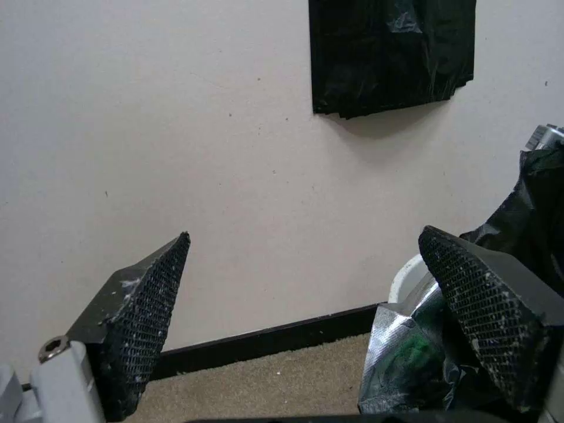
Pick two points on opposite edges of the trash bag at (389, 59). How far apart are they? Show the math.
Real size: about 31.3 cm
Endpoints: (311, 59), (473, 59)
Size in the image = 473 - 311 = 162 px
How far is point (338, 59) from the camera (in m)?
0.52
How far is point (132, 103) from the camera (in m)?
0.53
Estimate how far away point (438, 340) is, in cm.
22.5
